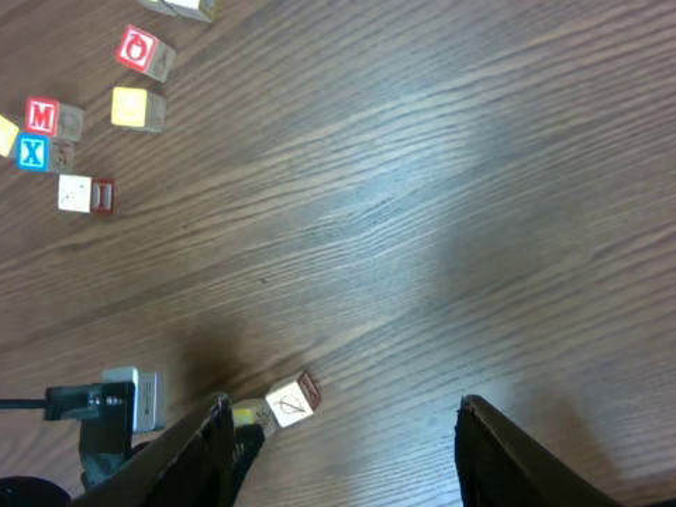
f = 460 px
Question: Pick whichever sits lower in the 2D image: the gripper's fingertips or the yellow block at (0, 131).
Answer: the gripper's fingertips

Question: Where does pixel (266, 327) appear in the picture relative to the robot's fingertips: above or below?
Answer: above

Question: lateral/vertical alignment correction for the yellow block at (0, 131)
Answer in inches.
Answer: 11.9 to the left; 0.1 up

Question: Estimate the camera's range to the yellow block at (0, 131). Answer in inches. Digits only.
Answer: 15.6

